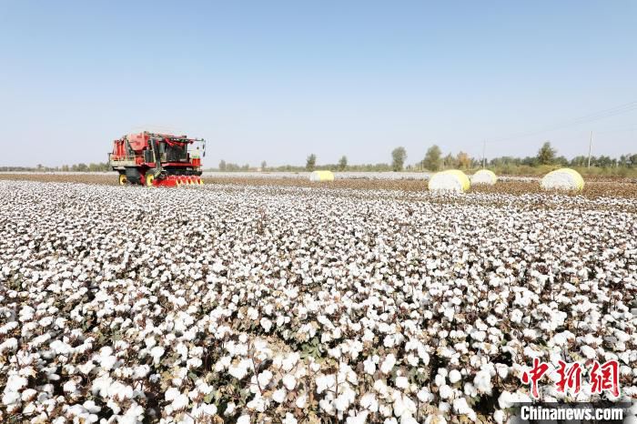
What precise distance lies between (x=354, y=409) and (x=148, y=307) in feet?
12.4

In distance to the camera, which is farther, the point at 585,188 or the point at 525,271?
the point at 585,188

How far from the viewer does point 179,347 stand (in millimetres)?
3914

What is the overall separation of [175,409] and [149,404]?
1.84ft

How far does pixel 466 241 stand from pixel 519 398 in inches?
241

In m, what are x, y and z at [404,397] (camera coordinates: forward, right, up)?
(3.14, 0.82, -1.77)

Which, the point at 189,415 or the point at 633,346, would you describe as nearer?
the point at 189,415

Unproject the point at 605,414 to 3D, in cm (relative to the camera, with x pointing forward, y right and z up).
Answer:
(290, 253, -178)

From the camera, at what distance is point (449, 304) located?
513 cm

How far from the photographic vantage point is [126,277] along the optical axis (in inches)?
263

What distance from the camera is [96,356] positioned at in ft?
12.2

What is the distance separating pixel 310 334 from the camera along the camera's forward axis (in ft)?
14.4

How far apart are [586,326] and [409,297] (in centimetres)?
234

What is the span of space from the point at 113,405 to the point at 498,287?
18.6 ft

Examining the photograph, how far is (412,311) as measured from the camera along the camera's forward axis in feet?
16.0

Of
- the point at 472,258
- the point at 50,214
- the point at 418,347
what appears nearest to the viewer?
the point at 418,347

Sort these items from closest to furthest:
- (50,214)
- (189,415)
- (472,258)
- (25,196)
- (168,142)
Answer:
(189,415) < (472,258) < (50,214) < (25,196) < (168,142)

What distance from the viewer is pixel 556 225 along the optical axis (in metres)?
10.7

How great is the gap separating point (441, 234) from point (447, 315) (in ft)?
18.0

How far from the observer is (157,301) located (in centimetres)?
555

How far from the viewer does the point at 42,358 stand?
3779 mm

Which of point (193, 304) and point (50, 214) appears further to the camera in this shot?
point (50, 214)

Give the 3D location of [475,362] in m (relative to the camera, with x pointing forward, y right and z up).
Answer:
(3.53, 1.68, -1.61)
